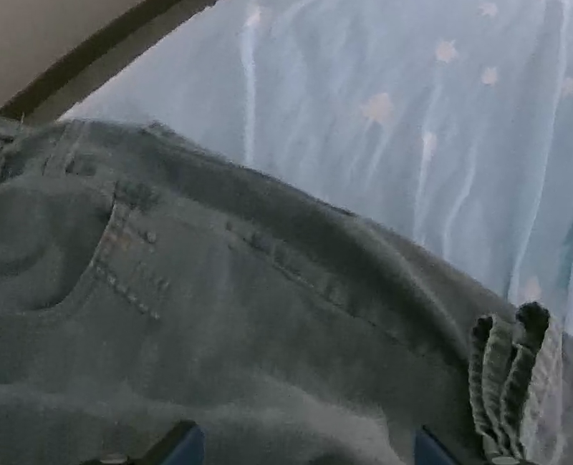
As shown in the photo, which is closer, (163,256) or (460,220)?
(163,256)

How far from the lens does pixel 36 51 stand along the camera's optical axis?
86.3 centimetres

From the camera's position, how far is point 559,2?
63.9 centimetres

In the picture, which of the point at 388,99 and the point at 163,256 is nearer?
the point at 163,256

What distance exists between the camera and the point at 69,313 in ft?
0.81

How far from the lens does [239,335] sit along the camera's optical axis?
27.9 cm

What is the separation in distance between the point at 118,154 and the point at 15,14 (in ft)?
2.09

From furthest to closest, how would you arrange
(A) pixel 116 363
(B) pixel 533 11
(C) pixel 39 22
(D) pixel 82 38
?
(D) pixel 82 38 > (C) pixel 39 22 > (B) pixel 533 11 > (A) pixel 116 363

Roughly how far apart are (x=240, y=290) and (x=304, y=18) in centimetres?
28.1

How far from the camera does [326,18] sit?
1.516ft

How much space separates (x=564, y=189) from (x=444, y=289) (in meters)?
0.23

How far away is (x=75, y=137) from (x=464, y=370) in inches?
10.85

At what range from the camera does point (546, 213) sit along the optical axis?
1.432 feet

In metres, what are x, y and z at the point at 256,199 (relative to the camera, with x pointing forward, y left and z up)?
(0.318, 0.018, 0.020)

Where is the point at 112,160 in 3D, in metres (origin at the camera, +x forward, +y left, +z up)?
(0.302, 0.104, 0.045)

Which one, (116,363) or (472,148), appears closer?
(116,363)

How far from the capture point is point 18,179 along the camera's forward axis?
0.27m

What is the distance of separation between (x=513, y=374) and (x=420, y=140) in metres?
0.21

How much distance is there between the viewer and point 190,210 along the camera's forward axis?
0.996 ft

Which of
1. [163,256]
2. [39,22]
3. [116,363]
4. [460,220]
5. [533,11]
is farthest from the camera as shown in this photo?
[39,22]

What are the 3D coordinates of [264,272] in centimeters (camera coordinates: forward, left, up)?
(30.6, 1.3, -2.3)

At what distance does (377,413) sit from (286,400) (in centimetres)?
6.0

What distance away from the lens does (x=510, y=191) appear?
43.2cm
